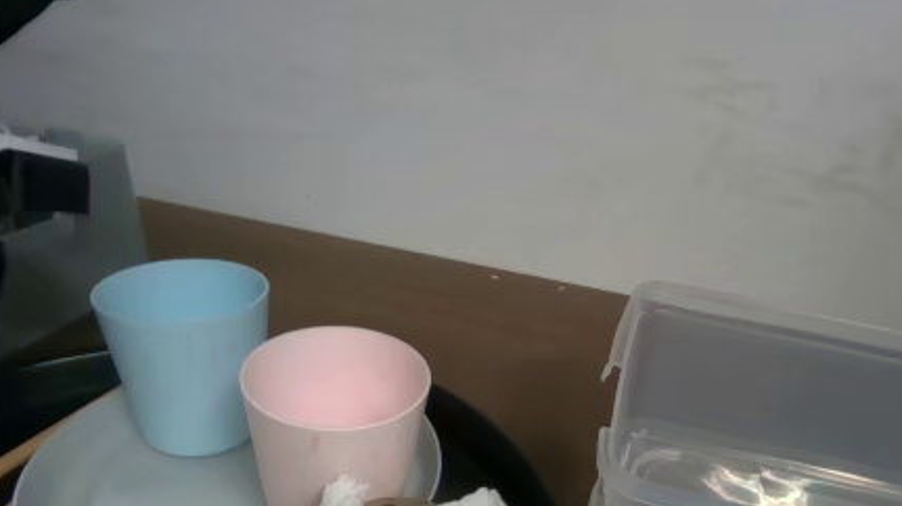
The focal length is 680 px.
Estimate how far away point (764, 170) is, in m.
0.56
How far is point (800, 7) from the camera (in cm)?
49.9
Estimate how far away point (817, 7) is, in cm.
49.7
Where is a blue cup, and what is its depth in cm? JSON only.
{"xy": [208, 325], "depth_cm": 30.8}
